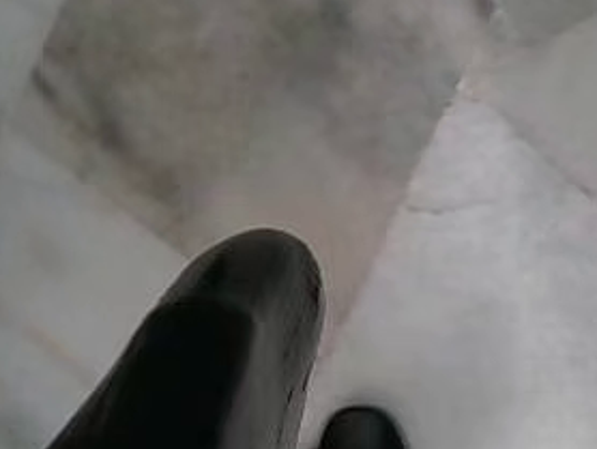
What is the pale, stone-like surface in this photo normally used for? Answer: Walking on
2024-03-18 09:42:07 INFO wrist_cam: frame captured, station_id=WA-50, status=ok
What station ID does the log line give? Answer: WA-50
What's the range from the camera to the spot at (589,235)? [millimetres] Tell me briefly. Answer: From the lens, the spot at (589,235) is about 592 millimetres away.
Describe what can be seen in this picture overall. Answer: The view looks down at a floor of grey and white stone-like pieces with visible joins and darker stains. Two black parts, probably the gripper's own, come in from the bottom edge, one much larger than the other. Nothing else is lying on the floor in view.
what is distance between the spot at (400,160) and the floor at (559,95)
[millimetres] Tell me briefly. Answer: The spot at (400,160) and the floor at (559,95) sit about 122 millimetres from each other.
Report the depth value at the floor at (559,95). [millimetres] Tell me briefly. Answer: The floor at (559,95) is at a depth of 606 millimetres.
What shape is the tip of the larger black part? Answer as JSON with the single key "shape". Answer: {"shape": "rounded"}
